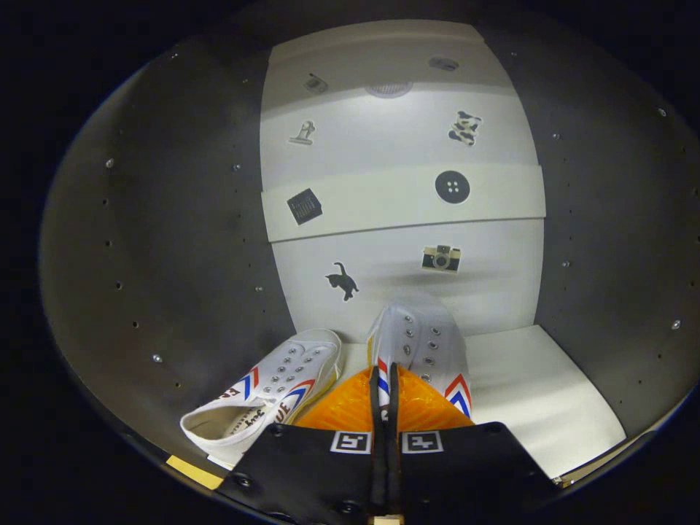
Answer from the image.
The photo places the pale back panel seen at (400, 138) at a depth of 22.8 cm.
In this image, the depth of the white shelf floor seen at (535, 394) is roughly 13.3 cm.
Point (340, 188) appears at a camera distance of 25.5 cm.
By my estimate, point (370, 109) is 22.6 cm from the camera.
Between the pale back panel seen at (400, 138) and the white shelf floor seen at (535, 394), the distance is 32.9 cm.
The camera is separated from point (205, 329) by 16.6 cm.
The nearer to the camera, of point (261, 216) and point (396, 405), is point (396, 405).
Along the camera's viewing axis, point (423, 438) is 5.7 cm out.
